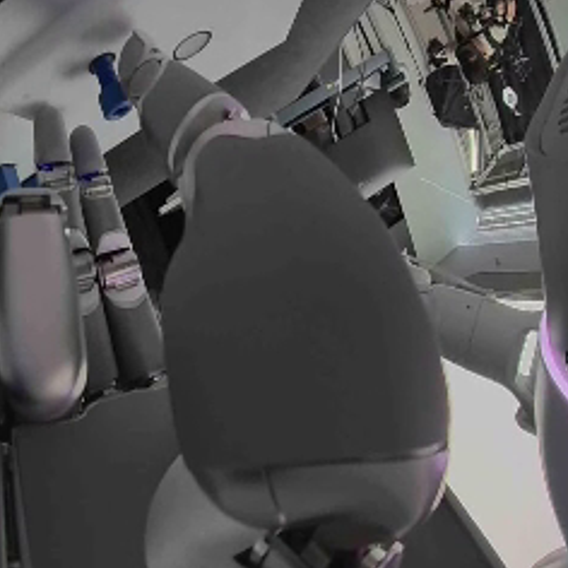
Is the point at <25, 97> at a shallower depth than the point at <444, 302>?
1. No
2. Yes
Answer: 2.
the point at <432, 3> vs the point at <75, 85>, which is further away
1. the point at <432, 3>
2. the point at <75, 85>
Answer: 1.
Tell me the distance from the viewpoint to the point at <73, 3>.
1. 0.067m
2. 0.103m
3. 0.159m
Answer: 1.
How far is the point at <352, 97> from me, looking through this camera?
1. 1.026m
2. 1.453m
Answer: 2.
